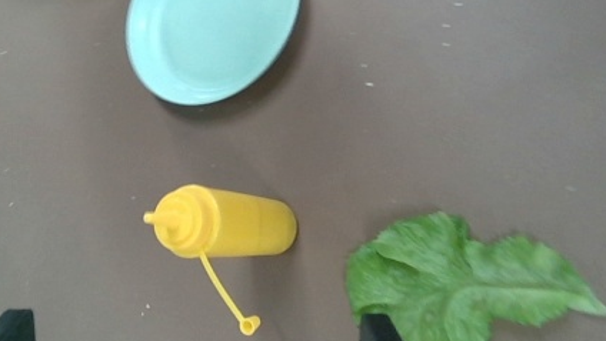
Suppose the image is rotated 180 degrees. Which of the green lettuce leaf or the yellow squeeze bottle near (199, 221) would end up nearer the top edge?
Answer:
the green lettuce leaf
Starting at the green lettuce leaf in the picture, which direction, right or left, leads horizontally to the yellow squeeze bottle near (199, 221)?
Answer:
left
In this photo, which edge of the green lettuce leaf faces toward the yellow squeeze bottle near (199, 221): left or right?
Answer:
left
